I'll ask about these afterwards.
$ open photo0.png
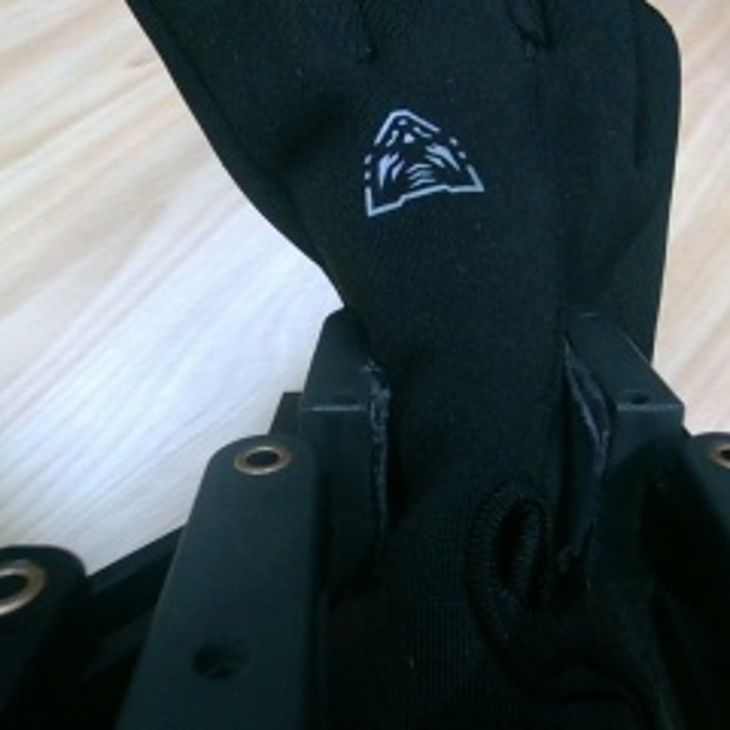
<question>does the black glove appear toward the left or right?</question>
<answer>right</answer>
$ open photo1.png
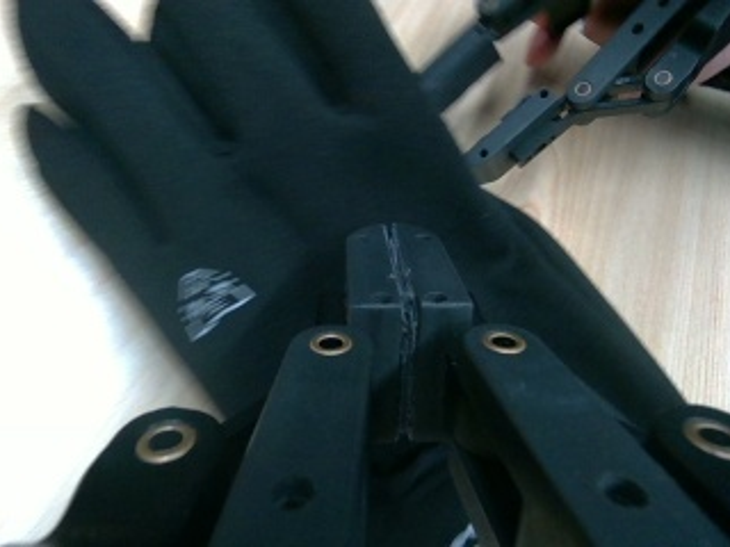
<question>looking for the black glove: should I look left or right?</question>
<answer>left</answer>
